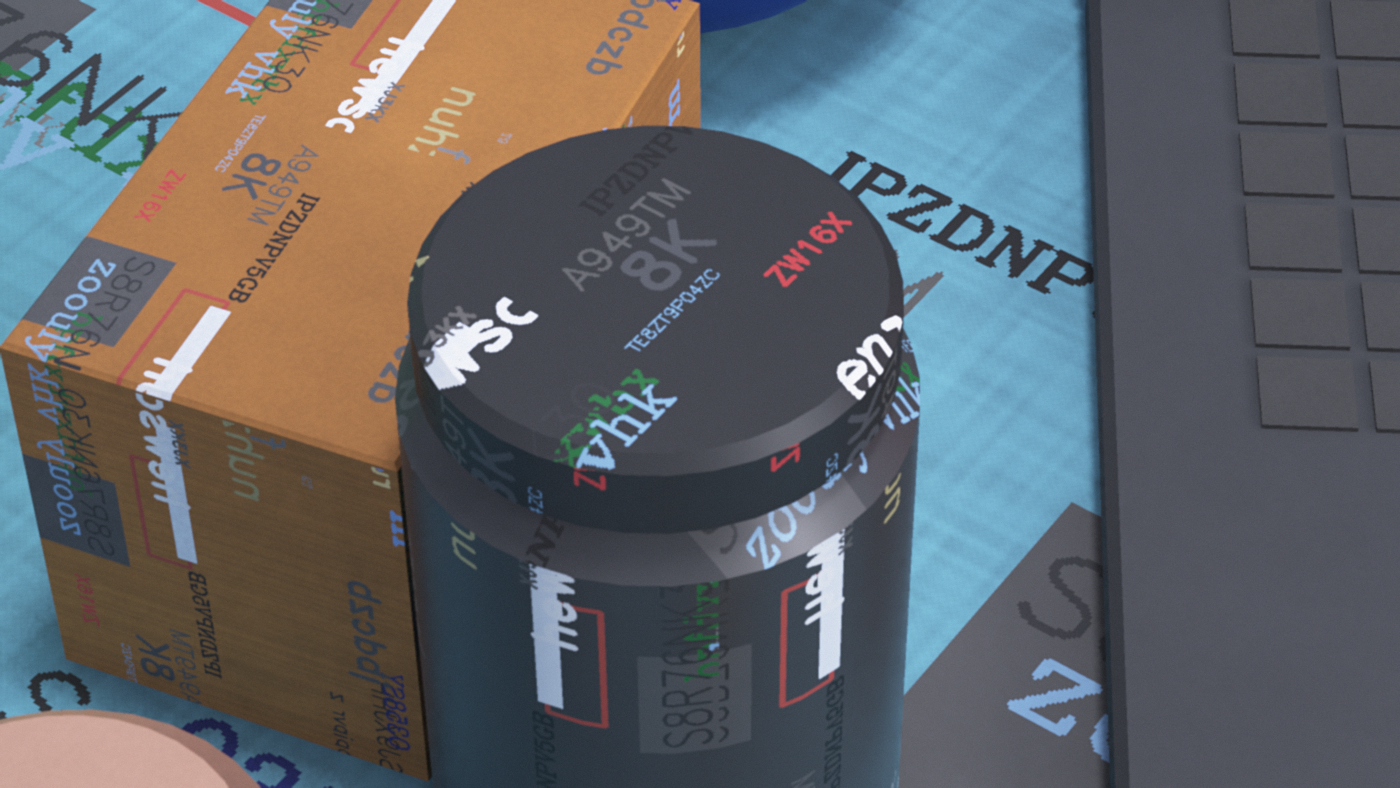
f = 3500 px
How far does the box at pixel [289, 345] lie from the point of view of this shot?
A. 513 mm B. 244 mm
A.
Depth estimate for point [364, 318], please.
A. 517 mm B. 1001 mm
A.
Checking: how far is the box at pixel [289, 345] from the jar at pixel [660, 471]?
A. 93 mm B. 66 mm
A.
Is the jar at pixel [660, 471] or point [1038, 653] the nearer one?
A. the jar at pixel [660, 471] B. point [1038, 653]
A.
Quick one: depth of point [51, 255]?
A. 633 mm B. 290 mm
A.
